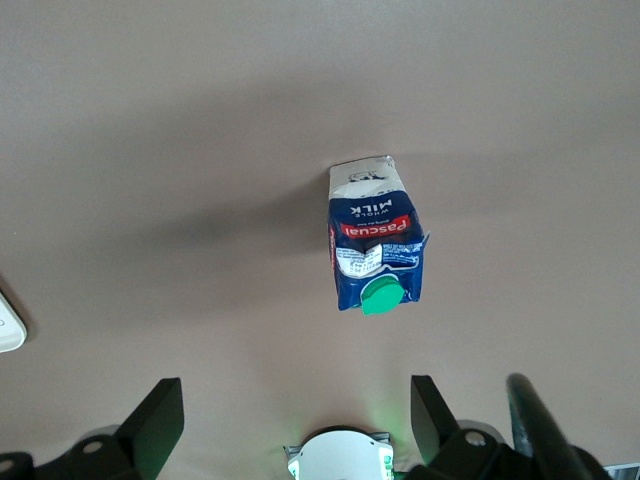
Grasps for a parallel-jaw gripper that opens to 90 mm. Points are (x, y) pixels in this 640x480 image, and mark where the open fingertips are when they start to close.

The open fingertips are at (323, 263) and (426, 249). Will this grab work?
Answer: Yes

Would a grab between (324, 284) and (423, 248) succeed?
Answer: Yes

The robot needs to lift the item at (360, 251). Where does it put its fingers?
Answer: [[322, 263], [432, 258]]

